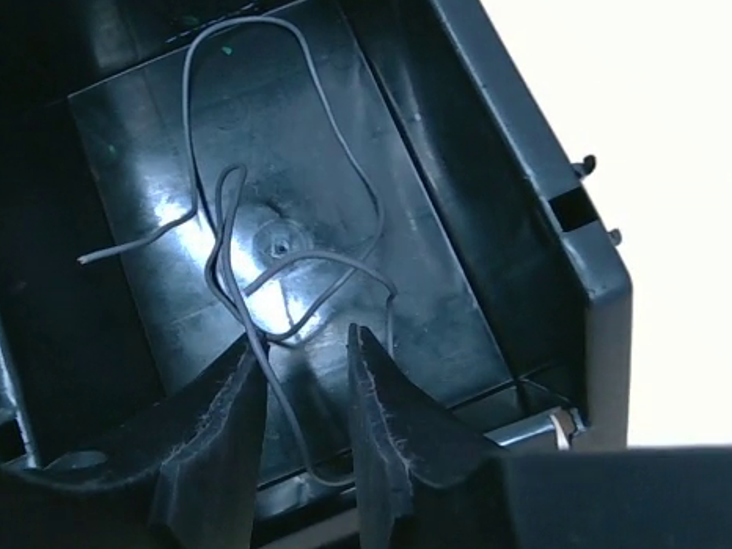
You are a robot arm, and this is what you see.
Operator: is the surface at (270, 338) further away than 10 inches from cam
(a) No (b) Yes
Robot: (a)
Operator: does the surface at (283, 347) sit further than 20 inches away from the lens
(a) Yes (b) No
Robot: (b)
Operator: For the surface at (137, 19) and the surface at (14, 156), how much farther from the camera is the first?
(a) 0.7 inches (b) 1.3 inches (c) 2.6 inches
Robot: (b)
